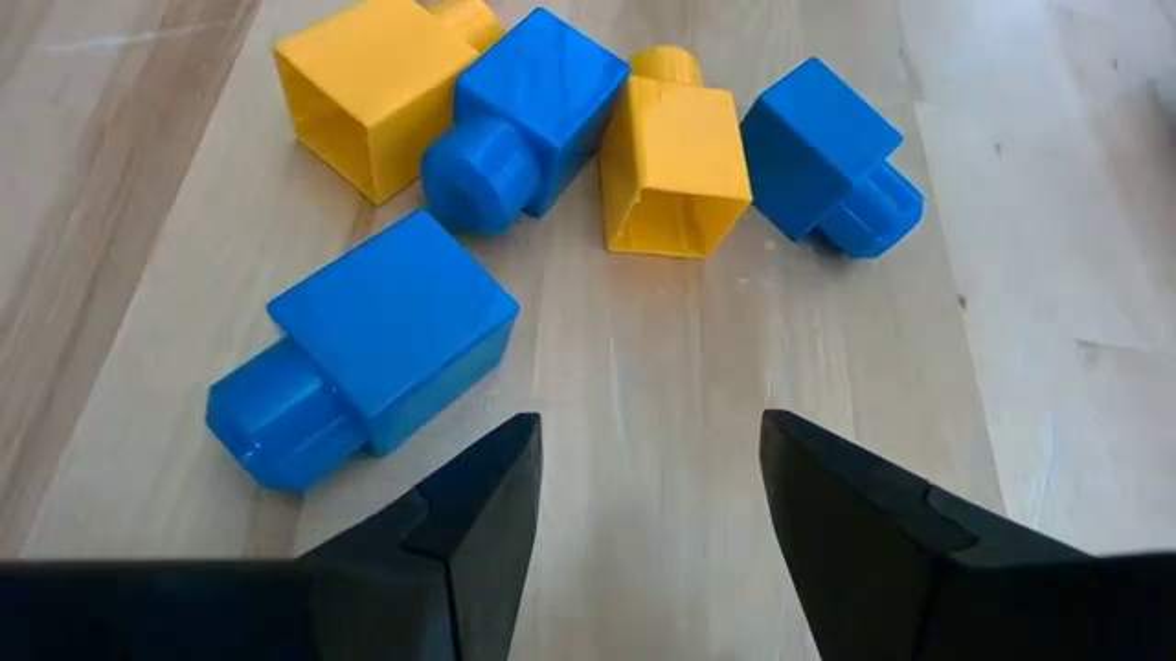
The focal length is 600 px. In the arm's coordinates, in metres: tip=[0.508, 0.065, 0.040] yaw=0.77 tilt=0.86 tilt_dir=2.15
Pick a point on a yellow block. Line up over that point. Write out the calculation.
Yellow block: at (675, 182)
Where the gripper would land: (601, 484)
Gap right in the image ≈ 0.011 m
Gap up in the image ≈ 0.067 m
Image right, in the arm's axes = (cos(yaw), sin(yaw)) = (cos(0.77), sin(0.77)) = (0.718, 0.696)
Image up, in the arm's axes = (-sin(yaw), cos(yaw)) = (-0.696, 0.718)
Move = gap right * image right + gap up * image up = 0.011 * (0.718, 0.696) + 0.067 * (-0.696, 0.718) = (-0.039, 0.056) m
Target = tip + move = (0.508, 0.065) + (-0.039, 0.056) = (0.469, 0.121) m
Distance to move = sqrt((-0.039)^2 + 0.056^2) = 0.068 m
Already lined up (within 0.02 m)? 0.068 >= 0.02, so no
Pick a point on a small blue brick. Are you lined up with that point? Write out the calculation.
Small blue brick: at (394, 322)
Where the gripper would land: (601, 484)
Gap right in the image ≈ -0.049 m
Gap up in the image ≈ 0.021 m
Image right, in the arm's axes = (cos(yaw), sin(yaw)) = (cos(0.77), sin(0.77)) = (0.718, 0.696)
Image up, in the arm's axes = (-sin(yaw), cos(yaw)) = (-0.696, 0.718)
Move = gap right * image right + gap up * image up = -0.049 * (0.718, 0.696) + 0.021 * (-0.696, 0.718) = (-0.050, -0.019) m
Target = tip + move = (0.508, 0.065) + (-0.050, -0.019) = (0.458, 0.046) m
Distance to move = sqrt((-0.050)^2 + (-0.019)^2) = 0.053 m
Lined up (within 0.02 m)? 0.053 >= 0.02, so no
